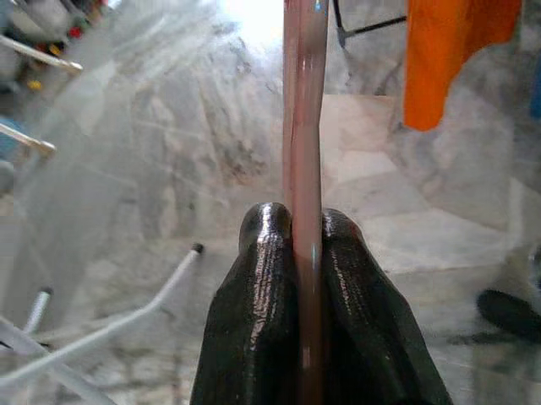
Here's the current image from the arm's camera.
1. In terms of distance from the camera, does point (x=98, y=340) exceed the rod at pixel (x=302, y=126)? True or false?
True.
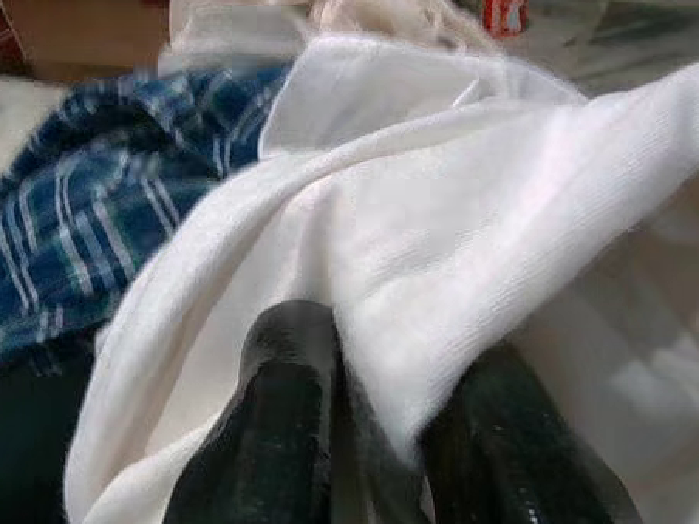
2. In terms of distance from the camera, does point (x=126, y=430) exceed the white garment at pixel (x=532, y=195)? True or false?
True.
